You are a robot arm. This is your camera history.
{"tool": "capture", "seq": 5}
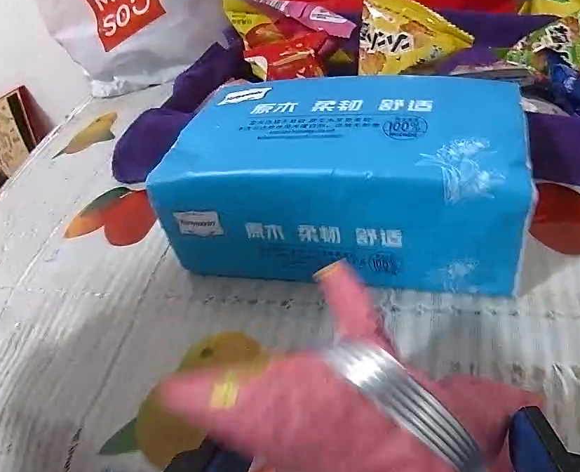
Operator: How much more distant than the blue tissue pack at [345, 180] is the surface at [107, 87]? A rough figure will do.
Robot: 322 millimetres.
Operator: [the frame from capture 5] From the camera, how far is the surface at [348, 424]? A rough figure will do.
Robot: 83 millimetres.
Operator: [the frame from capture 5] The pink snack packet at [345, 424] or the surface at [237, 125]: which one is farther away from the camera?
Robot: The surface at [237, 125].
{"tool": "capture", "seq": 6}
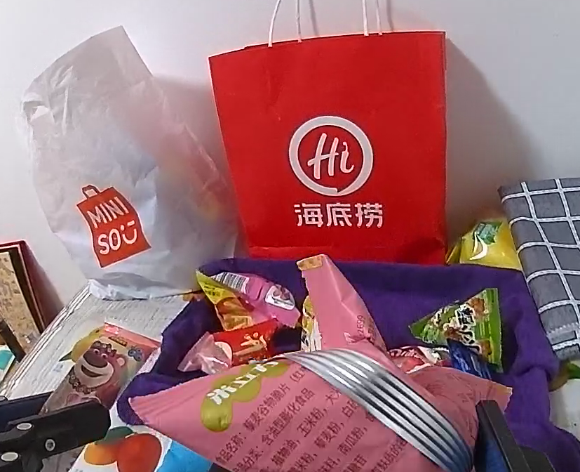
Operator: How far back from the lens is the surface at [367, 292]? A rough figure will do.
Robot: 455 millimetres.
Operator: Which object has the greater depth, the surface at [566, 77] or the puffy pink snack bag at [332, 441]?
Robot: The surface at [566, 77].
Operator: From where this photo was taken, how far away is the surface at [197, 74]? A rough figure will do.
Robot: 526 millimetres.
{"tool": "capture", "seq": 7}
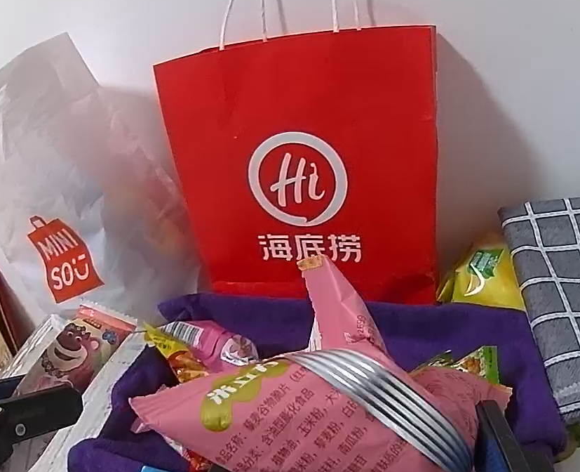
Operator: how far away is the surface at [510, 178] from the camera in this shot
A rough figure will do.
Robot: 408 millimetres.
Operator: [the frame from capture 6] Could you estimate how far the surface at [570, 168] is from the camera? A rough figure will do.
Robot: 449 millimetres.
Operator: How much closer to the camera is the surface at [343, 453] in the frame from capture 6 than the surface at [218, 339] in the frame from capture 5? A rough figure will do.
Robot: 106 millimetres.
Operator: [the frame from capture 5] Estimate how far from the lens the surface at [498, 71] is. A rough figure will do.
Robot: 213 millimetres.
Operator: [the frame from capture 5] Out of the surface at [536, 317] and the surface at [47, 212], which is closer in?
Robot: The surface at [536, 317].
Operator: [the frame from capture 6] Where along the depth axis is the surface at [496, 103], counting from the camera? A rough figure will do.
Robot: 447 millimetres.
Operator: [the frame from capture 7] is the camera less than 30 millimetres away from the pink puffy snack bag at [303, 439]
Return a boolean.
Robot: False
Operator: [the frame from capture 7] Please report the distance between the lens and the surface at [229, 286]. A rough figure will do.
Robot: 436 millimetres.
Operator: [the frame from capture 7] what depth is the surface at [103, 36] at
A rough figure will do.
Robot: 442 millimetres.
